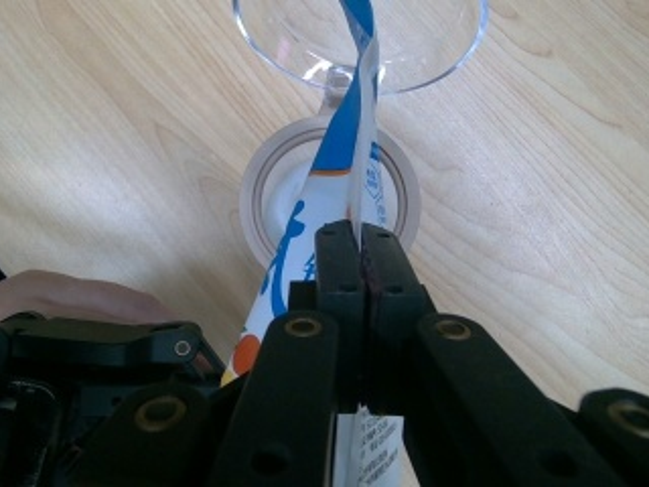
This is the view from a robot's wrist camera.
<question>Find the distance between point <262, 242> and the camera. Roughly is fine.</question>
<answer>8 inches.</answer>
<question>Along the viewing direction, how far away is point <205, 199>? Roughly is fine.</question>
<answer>11 inches.</answer>
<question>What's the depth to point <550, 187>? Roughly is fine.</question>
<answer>11 inches.</answer>
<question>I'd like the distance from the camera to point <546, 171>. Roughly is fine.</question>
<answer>11 inches.</answer>
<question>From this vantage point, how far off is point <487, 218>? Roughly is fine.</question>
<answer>11 inches.</answer>
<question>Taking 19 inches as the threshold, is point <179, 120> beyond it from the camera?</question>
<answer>No.</answer>
